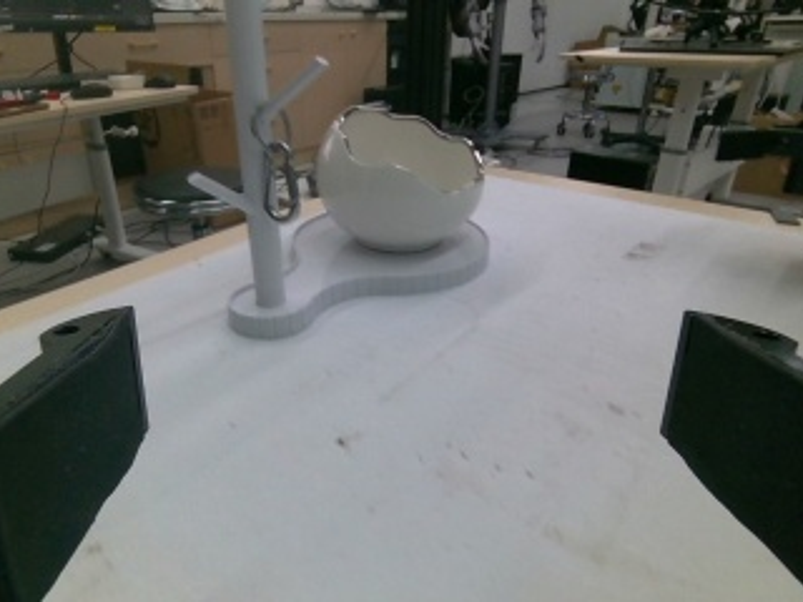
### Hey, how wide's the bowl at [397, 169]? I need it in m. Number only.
0.124

